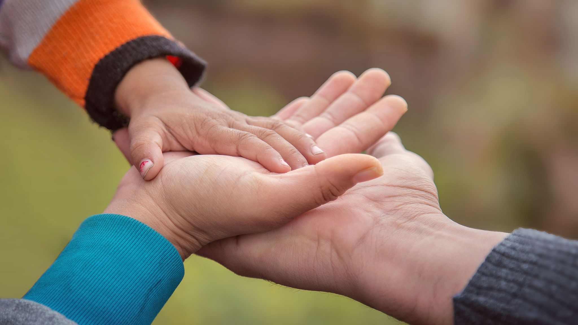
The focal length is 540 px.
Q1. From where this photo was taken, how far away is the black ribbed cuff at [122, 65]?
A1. 28.7 cm

